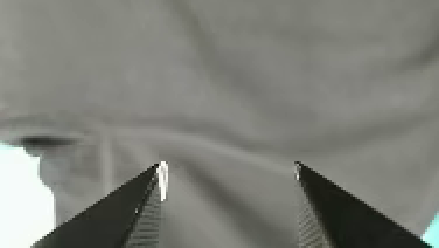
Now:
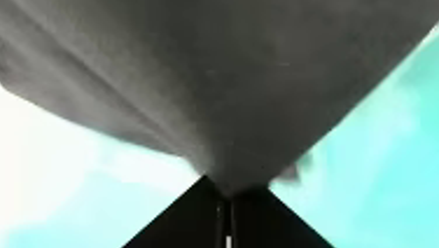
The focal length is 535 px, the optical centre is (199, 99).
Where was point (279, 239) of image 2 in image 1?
on the gripper
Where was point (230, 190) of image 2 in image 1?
on the gripper
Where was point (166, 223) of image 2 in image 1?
on the gripper
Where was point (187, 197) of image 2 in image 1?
on the gripper
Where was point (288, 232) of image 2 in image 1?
on the gripper
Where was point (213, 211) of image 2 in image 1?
on the gripper
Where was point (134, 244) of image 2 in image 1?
on the gripper
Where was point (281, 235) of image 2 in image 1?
on the gripper
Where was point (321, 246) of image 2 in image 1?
on the gripper
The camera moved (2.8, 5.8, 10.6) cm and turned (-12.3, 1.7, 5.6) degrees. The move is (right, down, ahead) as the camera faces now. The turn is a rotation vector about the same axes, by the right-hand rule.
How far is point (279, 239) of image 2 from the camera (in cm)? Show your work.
Same point in image 1: it moves with the camera, so can't triangulate
Depth by eye ≈ 11.4 cm
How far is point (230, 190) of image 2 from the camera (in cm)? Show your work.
Same point in image 1: it moves with the camera, so can't triangulate
Depth by eye ≈ 14.6 cm
